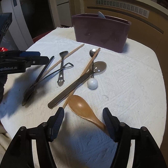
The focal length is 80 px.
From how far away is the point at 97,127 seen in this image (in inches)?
4.82

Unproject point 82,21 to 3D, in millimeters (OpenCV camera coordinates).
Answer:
(-3, -196, 195)

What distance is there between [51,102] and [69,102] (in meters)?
0.040

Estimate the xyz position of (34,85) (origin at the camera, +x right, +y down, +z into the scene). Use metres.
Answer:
(-0.119, 0.001, 0.168)

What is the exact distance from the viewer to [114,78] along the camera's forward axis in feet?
0.579

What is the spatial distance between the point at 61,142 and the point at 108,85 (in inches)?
5.88

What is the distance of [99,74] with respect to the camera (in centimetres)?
18.4

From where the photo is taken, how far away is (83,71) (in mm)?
186

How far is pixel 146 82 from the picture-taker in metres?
0.165

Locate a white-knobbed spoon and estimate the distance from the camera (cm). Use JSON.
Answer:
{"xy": [99, 67], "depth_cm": 19.0}

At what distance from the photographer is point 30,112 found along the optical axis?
139 millimetres

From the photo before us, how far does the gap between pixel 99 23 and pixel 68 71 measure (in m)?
0.166

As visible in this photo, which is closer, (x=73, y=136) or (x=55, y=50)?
(x=73, y=136)

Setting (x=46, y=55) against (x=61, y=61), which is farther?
(x=46, y=55)

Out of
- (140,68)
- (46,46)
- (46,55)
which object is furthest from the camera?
(46,46)

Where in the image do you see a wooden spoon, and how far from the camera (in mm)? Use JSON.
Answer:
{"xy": [81, 106], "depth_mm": 132}

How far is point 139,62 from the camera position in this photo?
20.5cm

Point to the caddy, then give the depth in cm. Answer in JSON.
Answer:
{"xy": [102, 33], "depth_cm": 20.4}

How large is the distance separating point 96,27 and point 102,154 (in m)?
0.308

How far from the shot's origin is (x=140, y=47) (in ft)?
0.842
